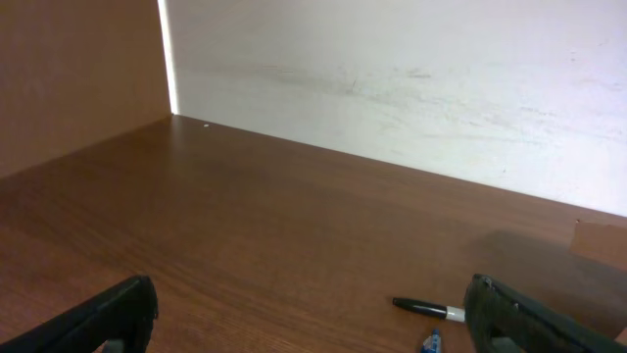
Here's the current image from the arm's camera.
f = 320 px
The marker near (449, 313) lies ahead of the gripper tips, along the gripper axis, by 14.7cm.
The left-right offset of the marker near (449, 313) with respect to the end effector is 13.1cm to the right.
